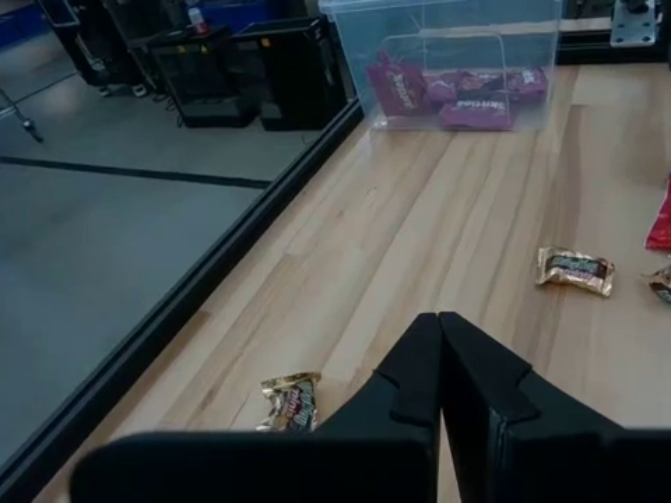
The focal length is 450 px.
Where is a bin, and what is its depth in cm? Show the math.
Position in the image: (452, 57)
Edges: (348, 64), (552, 64)
Size in the image = 552 - 348 = 204 px
Physical size ≈ 21.6 cm
Depth = focal length × physical size / size in the image = 450 × 21.6 / 204 = 47.6 cm
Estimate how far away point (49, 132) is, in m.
3.367
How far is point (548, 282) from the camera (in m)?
0.326
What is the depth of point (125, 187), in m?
2.484
